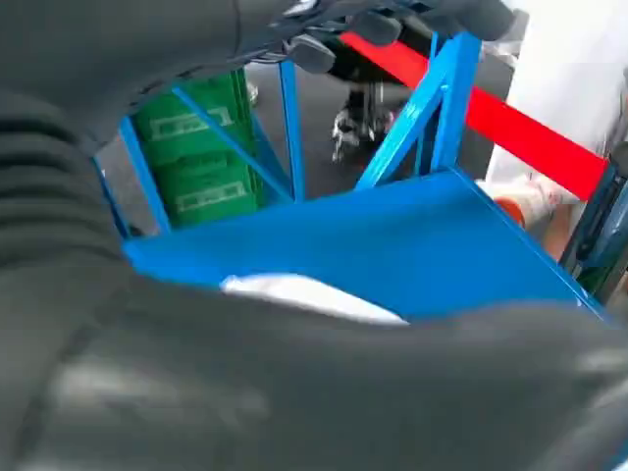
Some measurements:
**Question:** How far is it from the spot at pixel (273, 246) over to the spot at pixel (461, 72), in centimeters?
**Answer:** 23.1 cm

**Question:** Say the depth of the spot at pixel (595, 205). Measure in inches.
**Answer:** It's about 12.8 in away.

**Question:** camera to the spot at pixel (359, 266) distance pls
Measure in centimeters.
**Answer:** 36.3 cm from the camera.

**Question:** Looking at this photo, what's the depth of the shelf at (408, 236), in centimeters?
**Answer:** Around 38.1 cm.

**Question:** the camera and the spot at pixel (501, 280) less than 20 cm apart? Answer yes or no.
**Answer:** No

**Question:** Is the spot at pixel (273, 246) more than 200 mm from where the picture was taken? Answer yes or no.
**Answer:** Yes

